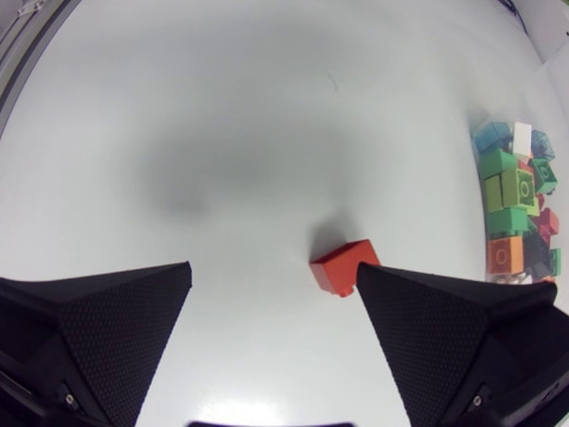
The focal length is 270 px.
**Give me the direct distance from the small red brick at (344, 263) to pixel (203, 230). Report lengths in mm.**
They're about 88 millimetres apart.

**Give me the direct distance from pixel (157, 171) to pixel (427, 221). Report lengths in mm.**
They're about 203 millimetres apart.

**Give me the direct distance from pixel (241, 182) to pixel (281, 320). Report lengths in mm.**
They're about 93 millimetres apart.

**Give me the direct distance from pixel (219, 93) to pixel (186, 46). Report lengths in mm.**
They're about 62 millimetres apart.

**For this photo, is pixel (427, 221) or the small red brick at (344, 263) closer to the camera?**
The small red brick at (344, 263) is closer to the camera.

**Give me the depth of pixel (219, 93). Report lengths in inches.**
Looks like 7.2 inches.

